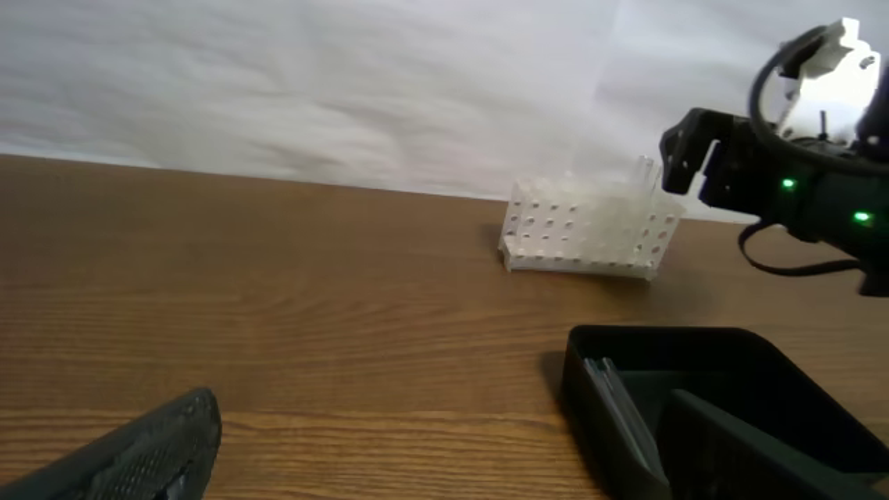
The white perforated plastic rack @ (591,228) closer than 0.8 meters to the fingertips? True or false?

True.

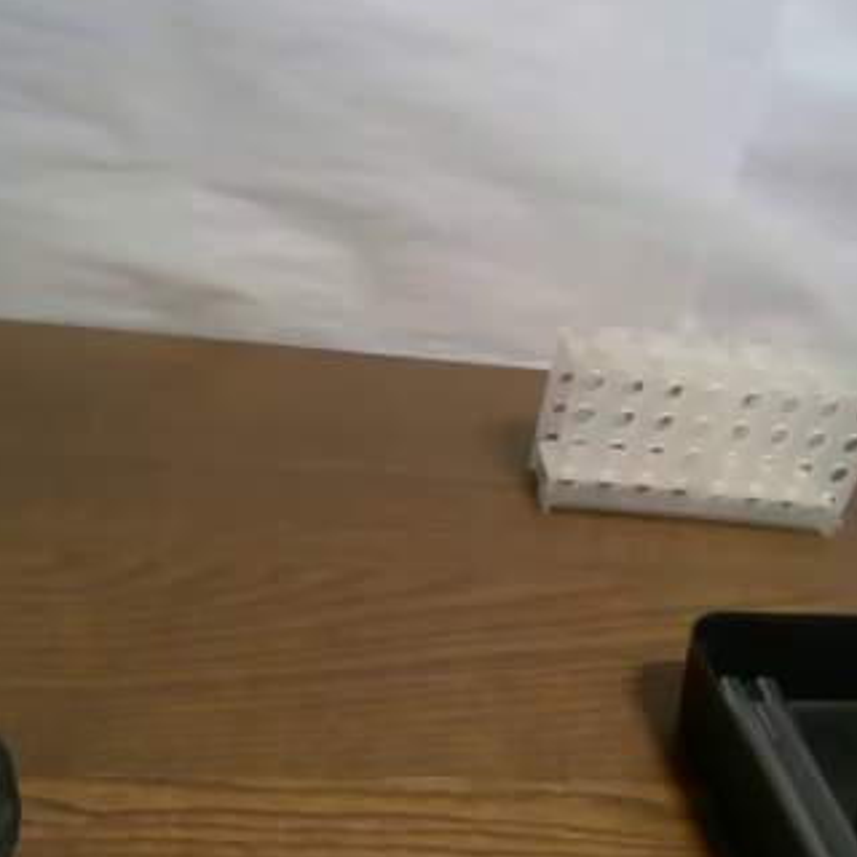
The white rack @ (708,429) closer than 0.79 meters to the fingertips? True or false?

True.

